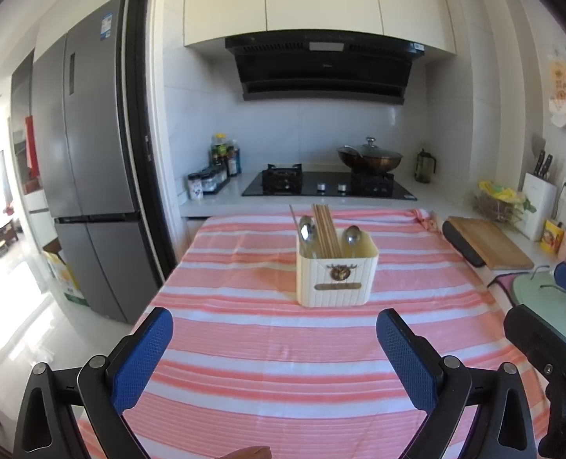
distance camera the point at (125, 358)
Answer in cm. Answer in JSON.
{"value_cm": 6.4}
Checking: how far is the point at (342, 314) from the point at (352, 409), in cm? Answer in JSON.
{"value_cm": 21.6}
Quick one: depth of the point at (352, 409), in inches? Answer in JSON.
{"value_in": 11.1}
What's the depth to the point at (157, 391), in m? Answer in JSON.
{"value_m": 0.299}
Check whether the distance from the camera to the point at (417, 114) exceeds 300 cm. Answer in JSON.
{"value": false}
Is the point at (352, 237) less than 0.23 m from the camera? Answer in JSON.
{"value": false}
